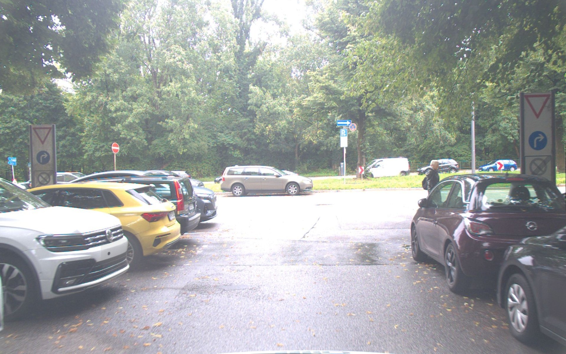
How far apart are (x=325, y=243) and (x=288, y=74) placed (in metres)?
50.2

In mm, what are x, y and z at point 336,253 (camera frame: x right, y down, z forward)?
(928, 1451, 9104)

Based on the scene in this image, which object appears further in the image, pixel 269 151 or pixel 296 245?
pixel 269 151

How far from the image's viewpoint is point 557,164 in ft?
33.8

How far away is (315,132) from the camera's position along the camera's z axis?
59244mm

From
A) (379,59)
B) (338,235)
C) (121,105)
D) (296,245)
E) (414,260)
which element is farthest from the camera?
(121,105)

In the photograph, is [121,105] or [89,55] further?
[121,105]

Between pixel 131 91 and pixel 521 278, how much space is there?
55.8 m

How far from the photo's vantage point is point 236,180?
2435 centimetres

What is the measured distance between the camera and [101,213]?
258 inches

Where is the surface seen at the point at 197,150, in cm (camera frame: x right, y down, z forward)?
(-1110, -277, 5856)

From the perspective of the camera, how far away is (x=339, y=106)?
114 ft

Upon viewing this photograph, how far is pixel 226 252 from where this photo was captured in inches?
377

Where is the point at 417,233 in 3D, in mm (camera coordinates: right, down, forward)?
(2321, 1013, 8509)

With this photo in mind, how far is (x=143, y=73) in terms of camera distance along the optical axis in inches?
2637

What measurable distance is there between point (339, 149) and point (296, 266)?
55.5 m

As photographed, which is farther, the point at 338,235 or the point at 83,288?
the point at 338,235

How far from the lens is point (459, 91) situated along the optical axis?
554 inches

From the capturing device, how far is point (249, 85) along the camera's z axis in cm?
6467

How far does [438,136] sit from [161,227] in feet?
182

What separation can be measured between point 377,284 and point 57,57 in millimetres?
7616

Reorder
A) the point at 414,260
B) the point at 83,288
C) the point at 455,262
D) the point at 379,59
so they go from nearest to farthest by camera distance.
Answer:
1. the point at 83,288
2. the point at 455,262
3. the point at 414,260
4. the point at 379,59

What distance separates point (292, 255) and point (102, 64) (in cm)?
606
